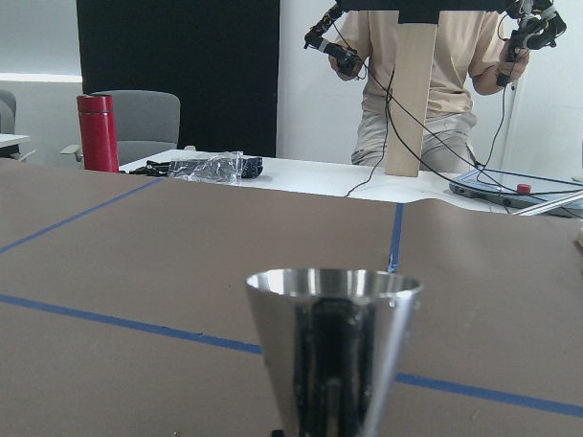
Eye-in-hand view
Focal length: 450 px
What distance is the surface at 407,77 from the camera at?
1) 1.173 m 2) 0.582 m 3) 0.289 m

1

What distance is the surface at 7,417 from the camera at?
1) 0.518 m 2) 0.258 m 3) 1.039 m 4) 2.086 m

2

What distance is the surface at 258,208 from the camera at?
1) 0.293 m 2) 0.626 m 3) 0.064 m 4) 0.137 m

2

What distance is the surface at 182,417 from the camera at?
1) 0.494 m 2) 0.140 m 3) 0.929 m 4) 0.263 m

4

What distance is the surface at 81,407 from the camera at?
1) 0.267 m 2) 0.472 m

1

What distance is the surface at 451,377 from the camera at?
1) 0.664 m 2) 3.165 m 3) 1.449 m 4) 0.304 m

4

